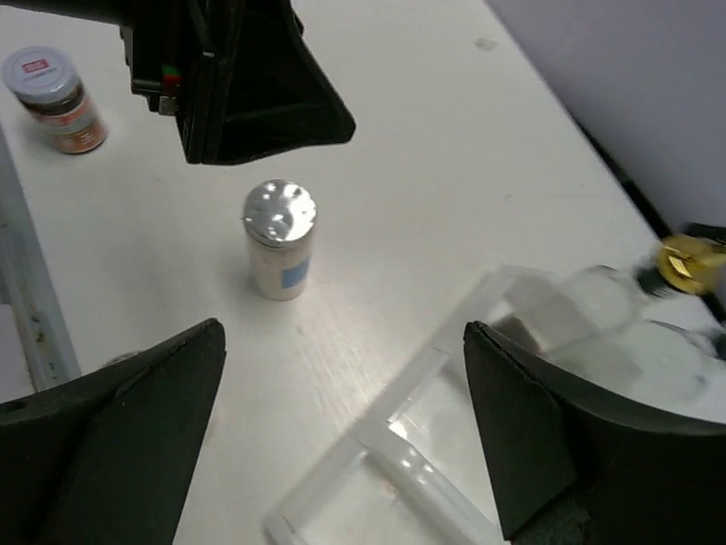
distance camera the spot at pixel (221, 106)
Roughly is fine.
17 cm

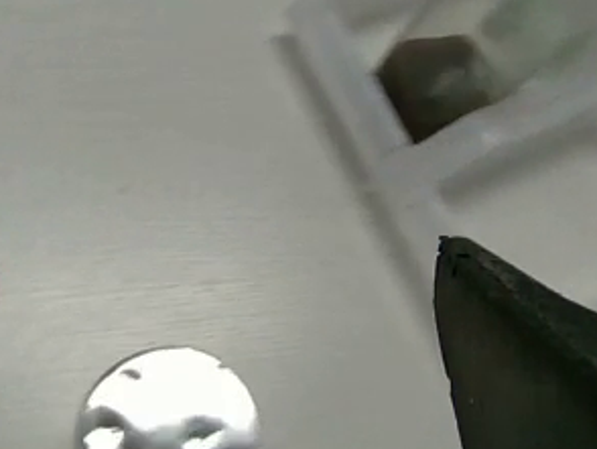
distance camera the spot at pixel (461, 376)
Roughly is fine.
13 cm

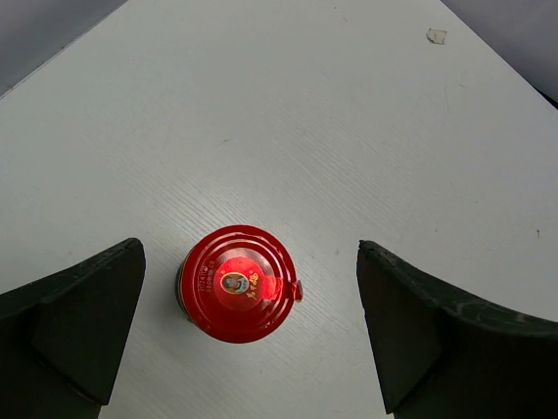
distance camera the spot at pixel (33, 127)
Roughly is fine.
32 cm

